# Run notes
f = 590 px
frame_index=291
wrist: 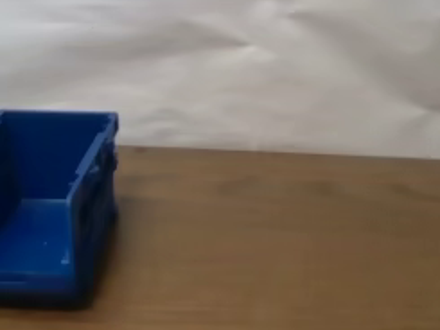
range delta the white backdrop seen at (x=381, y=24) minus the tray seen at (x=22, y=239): 10cm
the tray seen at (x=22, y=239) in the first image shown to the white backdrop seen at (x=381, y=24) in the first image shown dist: 37cm
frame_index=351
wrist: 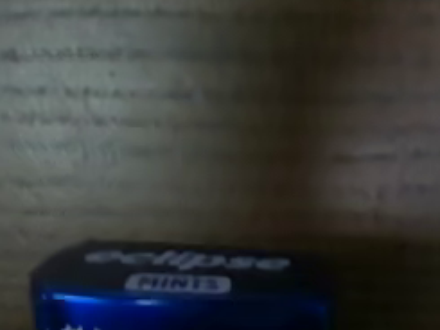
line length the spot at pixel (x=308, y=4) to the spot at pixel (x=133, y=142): 3cm
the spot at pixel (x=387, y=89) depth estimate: 9cm
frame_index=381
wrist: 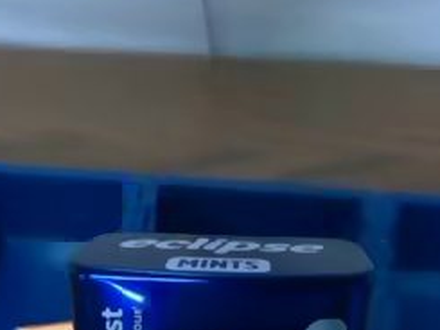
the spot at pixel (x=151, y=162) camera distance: 36cm
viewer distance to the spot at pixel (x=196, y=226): 28cm
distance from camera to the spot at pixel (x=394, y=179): 35cm
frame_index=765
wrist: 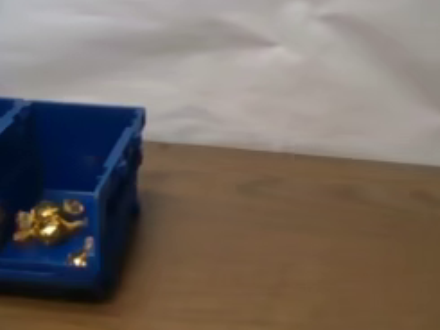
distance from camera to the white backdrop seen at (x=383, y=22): 54cm
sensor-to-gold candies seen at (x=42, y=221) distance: 45cm
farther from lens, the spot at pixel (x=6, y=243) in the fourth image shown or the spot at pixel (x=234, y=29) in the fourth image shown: the spot at pixel (x=234, y=29) in the fourth image shown
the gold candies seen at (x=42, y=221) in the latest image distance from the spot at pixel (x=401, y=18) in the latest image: 36cm
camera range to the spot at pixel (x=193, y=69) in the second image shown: 9cm
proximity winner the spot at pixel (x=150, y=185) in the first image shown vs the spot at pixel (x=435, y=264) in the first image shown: the spot at pixel (x=435, y=264) in the first image shown
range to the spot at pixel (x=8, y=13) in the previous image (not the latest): 38cm
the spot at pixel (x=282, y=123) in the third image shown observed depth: 37cm
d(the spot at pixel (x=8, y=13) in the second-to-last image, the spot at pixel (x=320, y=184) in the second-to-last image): 22cm
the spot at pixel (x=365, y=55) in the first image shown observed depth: 56cm
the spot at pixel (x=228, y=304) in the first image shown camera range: 39cm
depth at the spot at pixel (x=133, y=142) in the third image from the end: 9cm
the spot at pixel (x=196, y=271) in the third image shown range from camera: 7cm
